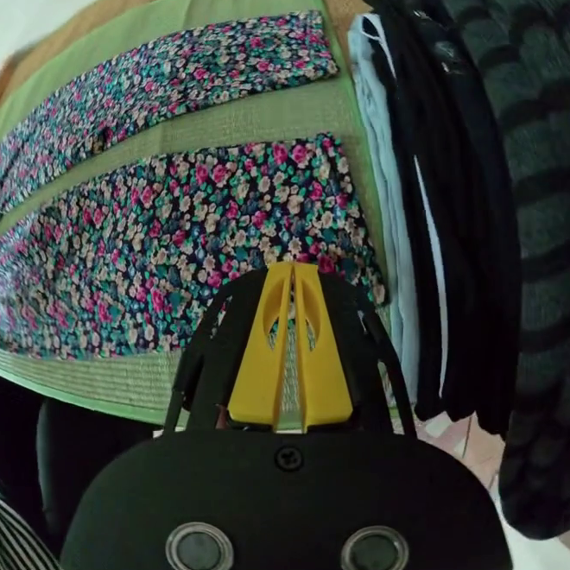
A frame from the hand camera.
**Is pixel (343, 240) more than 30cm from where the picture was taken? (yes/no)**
No

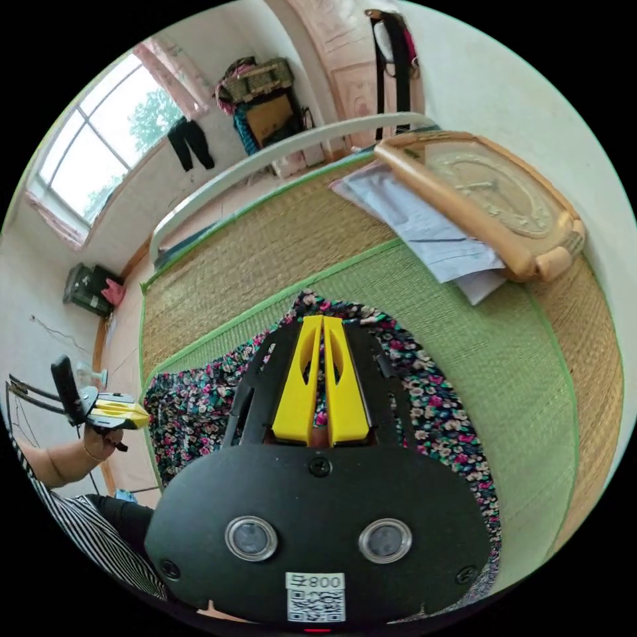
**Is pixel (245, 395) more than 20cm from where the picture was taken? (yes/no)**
No

